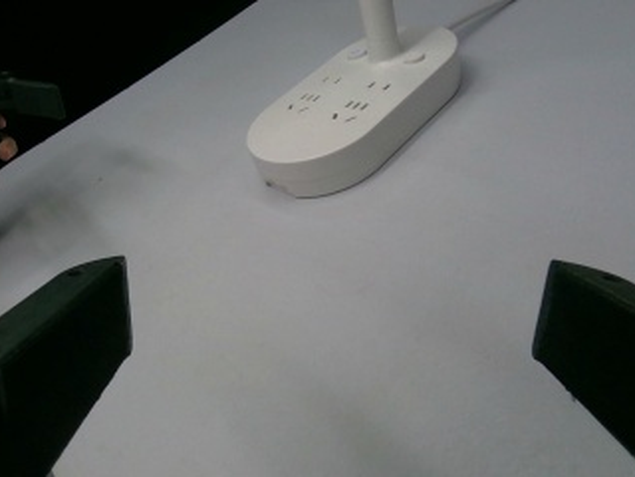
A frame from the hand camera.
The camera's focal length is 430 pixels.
Input: Say the depth of pixel (98, 418). Reply in plain English.
Output: Seen from the camera, pixel (98, 418) lies at a depth of 20.9 cm.
Input: Say the depth of pixel (96, 364). Reply in plain English.
Output: Seen from the camera, pixel (96, 364) lies at a depth of 7.6 cm.
Input: Say the depth of pixel (610, 62). Reply in plain English.
Output: Seen from the camera, pixel (610, 62) lies at a depth of 28.7 cm.
Input: Say the depth of pixel (516, 100). Reply in plain English.
Output: Seen from the camera, pixel (516, 100) lies at a depth of 28.9 cm.
Input: Say the depth of pixel (334, 259). Reply in plain English.
Output: Seen from the camera, pixel (334, 259) lies at a depth of 23.8 cm.
Input: Say the depth of pixel (447, 112). Reply in plain English.
Output: Seen from the camera, pixel (447, 112) lies at a depth of 30.3 cm.
Input: If I drew a straight line from pixel (610, 62) to pixel (334, 259), how long would it be? Reply in plain English.
Output: In the real scene, pixel (610, 62) and pixel (334, 259) are separated by 22.2 cm, point to point.
